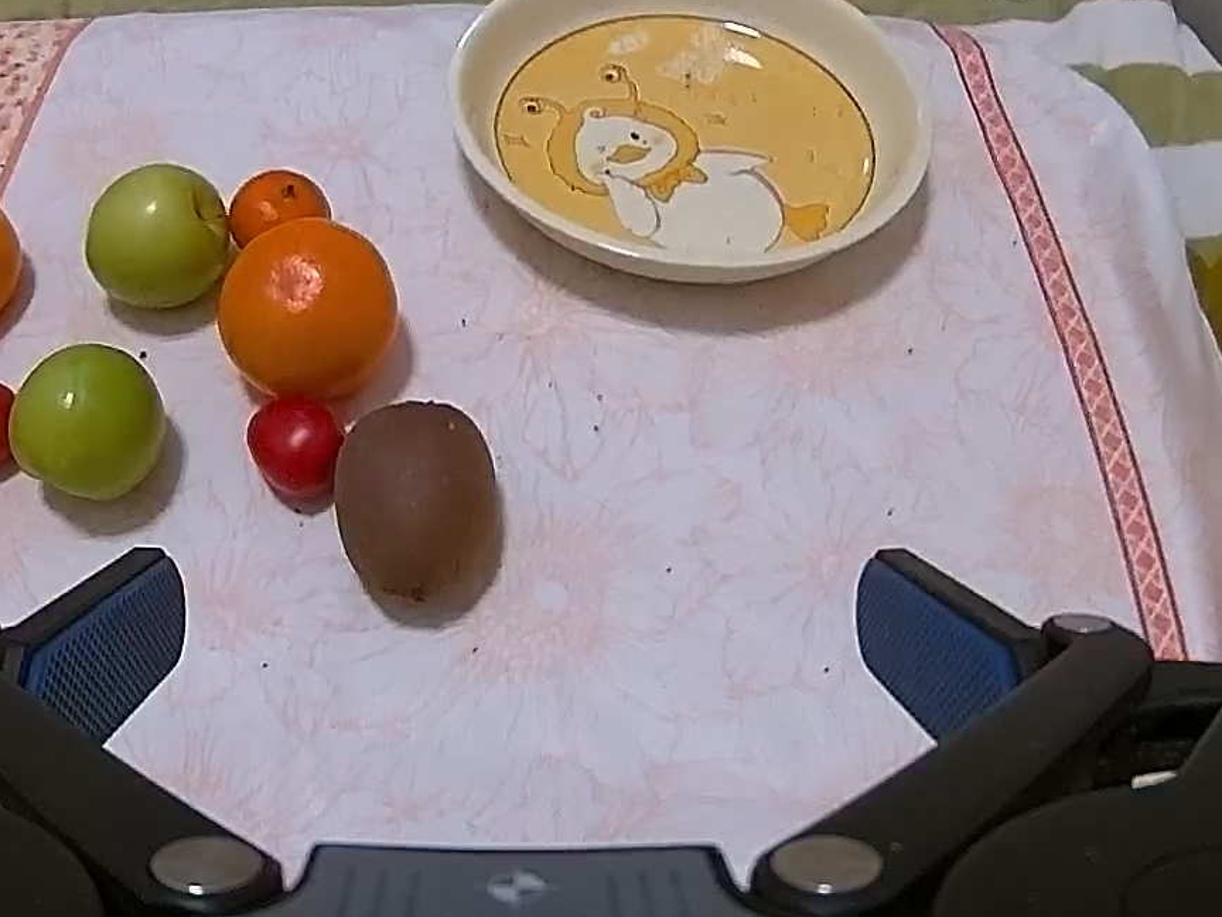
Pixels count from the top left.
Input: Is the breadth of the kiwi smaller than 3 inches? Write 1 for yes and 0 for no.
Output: 1
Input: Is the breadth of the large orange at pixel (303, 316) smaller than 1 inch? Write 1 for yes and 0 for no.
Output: 0
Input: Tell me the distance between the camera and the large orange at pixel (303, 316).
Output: 13.3 inches.
